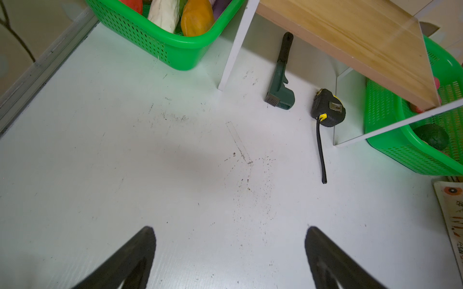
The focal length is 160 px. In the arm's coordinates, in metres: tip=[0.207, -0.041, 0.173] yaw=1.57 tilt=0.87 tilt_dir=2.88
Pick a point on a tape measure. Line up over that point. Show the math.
Tape measure: pixel (328, 107)
Where the gripper would land: (196, 221)
Gap right in the picture ≈ 0.265 m
Gap up in the picture ≈ 0.209 m
Picture right, in the arm's axes = (cos(yaw), sin(yaw)) = (cos(1.57), sin(1.57)) = (0.001, 1.000)
Picture up, in the arm's axes = (-sin(yaw), cos(yaw)) = (-1.000, 0.001)
Move = gap right · picture right + gap up · picture up = 0.265 · (0.001, 1.000) + 0.209 · (-1.000, 0.001) = (-0.209, 0.265) m
Goal = tip + move = (0.207, -0.041) + (-0.209, 0.265) = (-0.002, 0.224) m
Length of the move = √((-0.209)² + 0.265²) = 0.337 m
Lined up already (within 0.02 m)? 0.337 ≥ 0.02, so no
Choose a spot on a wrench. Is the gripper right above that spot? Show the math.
Wrench: pixel (279, 92)
Where the gripper would land: (196, 221)
Gap right in the picture ≈ 0.154 m
Gap up in the picture ≈ 0.231 m
Picture right, in the arm's axes = (cos(yaw), sin(yaw)) = (cos(1.57), sin(1.57)) = (0.001, 1.000)
Picture up, in the arm's axes = (-sin(yaw), cos(yaw)) = (-1.000, 0.001)
Move = gap right · picture right + gap up · picture up = 0.154 · (0.001, 1.000) + 0.231 · (-1.000, 0.001) = (-0.231, 0.154) m
Goal = tip + move = (0.207, -0.041) + (-0.231, 0.154) = (-0.024, 0.113) m
Length of the move = √((-0.231)² + 0.154²) = 0.278 m
Lined up (within 0.02 m)? 0.278 ≥ 0.02, so no
